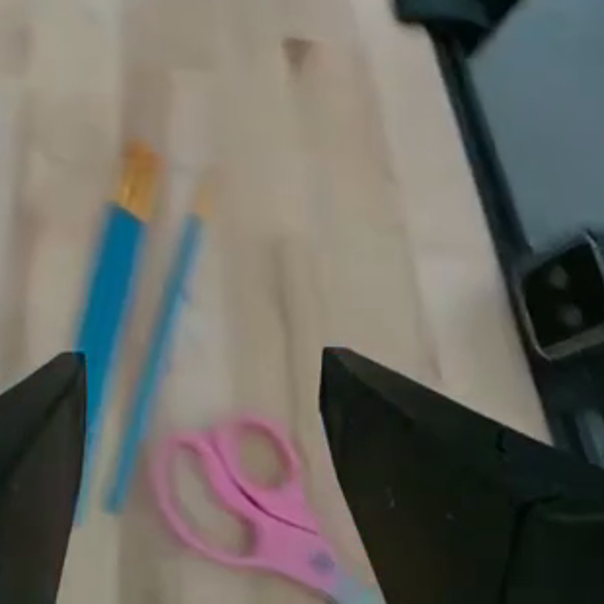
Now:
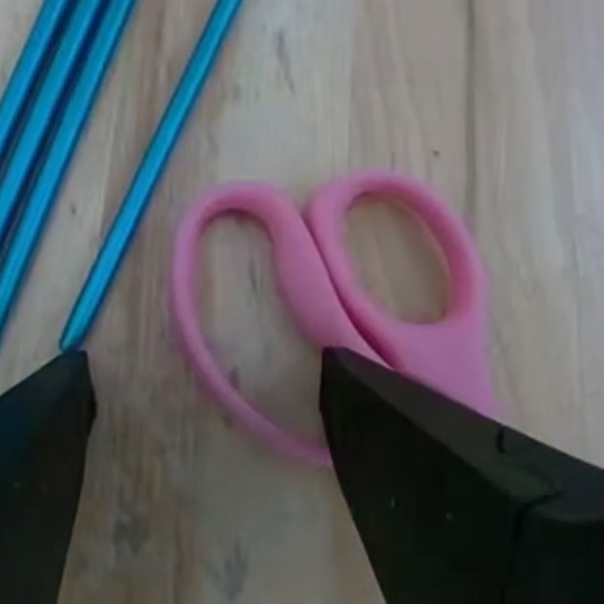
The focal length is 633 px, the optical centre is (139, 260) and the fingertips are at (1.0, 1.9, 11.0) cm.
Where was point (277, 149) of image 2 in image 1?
[198, 398]
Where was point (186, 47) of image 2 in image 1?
[145, 344]
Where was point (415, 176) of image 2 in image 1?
[266, 412]
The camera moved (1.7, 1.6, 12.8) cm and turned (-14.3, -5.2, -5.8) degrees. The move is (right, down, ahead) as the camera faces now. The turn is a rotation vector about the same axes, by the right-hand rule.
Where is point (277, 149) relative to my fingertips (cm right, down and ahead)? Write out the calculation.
Same point in image 1: (198, 398)
Lens distortion: small
Corrected for the turn = (198, 398) rotated by (14.3, 5.2, 5.8) degrees = (248, 247)
Shift in y = 247 - 149 = 98 px
Pixels from centre = 247 - 260 = -13 px
Depth = (focal length × move down - pixels from centre × move ahead) / shift = (633 × 1.6 - (-13) × 12.8) / 98 = (1012.8 - (-166.4)) / 98 = 1179.2 / 98 = 12.0 cm
Right of the camera = (x - centre x) × depth / focal length = (277 - 139) × 12.0 / 633 = 2.6 cm
Down from the camera = (y - centre y) × depth / focal length = (149 - 260) × 12.0 / 633 = -2.1 cm
Offset = (right, down, depth) - fingertips = (2.6, -2.1, 12.0) - (1.0, 1.9, 11.0) = (1.6, -4.0, 1.0) cm
Would the fingertips close on that exact spot? no
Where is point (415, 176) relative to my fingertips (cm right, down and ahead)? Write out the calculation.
Same point in image 1: (266, 412)
Lens distortion: small
Corrected for the turn = (266, 412) rotated by (14.3, 5.2, 5.8) degrees = (314, 268)
Shift in x = 314 - 415 = -101 px
Pixels from centre = 314 - 139 = 175 px
Depth = (focal length × move right - pixels from centre × move ahead) / shift = (633 × 1.7 - 175 × 12.8) / (-101) = (1076.1 - 2240) / (-101) = -1163.9 / (-101) = 11.5 cm
Right of the camera = (x - centre x) × depth / focal length = (415 - 139) × 11.5 / 633 = 5.0 cm
Down from the camera = (y - centre y) × depth / focal length = (176 - 260) × 11.5 / 633 = -1.5 cm
Offset = (right, down, depth) - fingertips = (5.0, -1.5, 11.5) - (1.0, 1.9, 11.0) = (4.0, -3.4, 0.5) cm
Would the fingertips close on that exact spot? no
